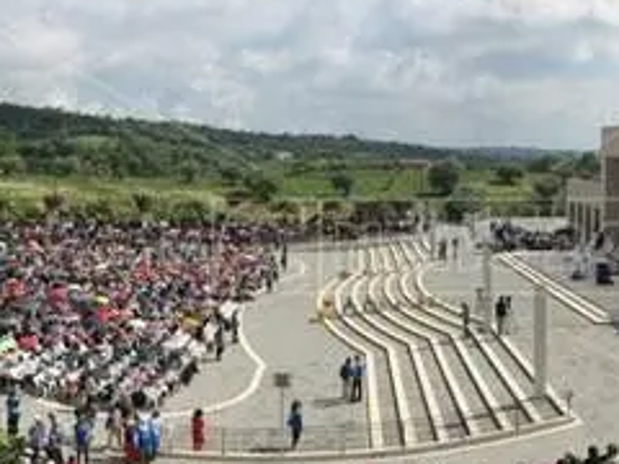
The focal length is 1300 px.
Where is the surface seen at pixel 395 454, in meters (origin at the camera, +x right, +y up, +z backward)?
(1.60, -4.12, -23.82)

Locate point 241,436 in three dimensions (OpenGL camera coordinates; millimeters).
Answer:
(-1310, -3977, -25245)

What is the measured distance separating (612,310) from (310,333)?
9.28 meters

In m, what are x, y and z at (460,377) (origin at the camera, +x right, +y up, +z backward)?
(3.55, -3.43, -30.25)

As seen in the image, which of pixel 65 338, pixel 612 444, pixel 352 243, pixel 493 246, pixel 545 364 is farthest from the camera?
pixel 352 243

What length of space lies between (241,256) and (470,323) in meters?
27.8

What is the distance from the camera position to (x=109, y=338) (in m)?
36.9

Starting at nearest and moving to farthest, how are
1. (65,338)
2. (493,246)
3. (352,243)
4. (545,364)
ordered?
(545,364), (65,338), (493,246), (352,243)

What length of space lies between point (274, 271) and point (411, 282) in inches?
366

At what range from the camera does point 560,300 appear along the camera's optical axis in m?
40.3

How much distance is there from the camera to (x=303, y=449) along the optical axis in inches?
955

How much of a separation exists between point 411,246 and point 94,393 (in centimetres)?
4333

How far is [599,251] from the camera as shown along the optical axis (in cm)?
5026

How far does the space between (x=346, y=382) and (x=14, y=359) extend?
9.13 m

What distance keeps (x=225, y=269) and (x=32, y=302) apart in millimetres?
12406

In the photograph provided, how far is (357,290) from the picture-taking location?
49164 millimetres

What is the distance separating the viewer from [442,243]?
66.9m

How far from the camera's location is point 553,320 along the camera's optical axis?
37022mm

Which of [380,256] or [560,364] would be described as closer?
[560,364]

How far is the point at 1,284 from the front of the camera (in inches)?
2014

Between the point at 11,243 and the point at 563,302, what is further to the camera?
the point at 11,243

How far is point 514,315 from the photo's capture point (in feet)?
125

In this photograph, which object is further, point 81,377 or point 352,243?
point 352,243
